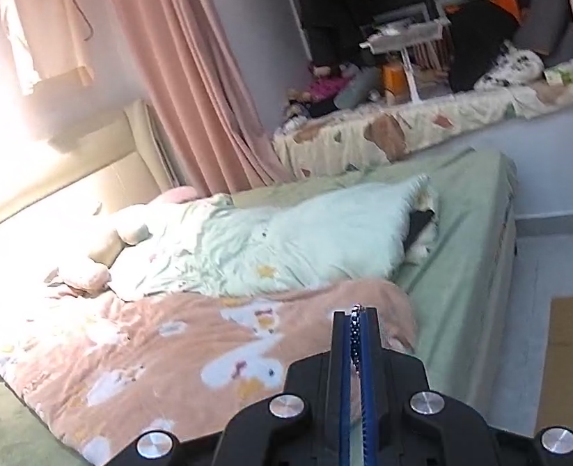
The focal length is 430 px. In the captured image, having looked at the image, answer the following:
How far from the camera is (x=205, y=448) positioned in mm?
77

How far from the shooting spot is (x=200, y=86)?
7.033 feet

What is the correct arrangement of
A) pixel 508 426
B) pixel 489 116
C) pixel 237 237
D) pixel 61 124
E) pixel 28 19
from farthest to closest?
pixel 61 124, pixel 28 19, pixel 489 116, pixel 237 237, pixel 508 426

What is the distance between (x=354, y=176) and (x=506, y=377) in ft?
3.488

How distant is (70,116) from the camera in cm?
219.4

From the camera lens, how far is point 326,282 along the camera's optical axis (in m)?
0.999

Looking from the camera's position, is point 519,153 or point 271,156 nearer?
point 519,153

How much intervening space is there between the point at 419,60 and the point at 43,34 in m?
2.178

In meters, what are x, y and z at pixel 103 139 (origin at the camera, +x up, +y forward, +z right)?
(0.532, 2.352, -1.105)

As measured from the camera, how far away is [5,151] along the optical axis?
1.867m

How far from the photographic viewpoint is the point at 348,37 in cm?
216.2

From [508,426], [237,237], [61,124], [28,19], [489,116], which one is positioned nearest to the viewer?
[508,426]

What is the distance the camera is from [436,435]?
0.070 m

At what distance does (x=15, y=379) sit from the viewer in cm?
111.6

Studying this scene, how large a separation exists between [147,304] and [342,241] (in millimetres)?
633

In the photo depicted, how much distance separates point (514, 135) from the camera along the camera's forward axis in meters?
1.538

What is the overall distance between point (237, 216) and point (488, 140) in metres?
1.062

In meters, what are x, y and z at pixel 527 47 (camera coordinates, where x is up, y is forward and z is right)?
(0.831, 1.567, 1.056)

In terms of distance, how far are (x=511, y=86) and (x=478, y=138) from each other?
0.281 m

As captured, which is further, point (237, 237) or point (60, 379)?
point (237, 237)

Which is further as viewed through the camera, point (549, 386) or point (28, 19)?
point (28, 19)

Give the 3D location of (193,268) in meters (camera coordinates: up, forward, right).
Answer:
(-0.115, 1.362, -0.302)

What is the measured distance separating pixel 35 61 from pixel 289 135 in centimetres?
145.7
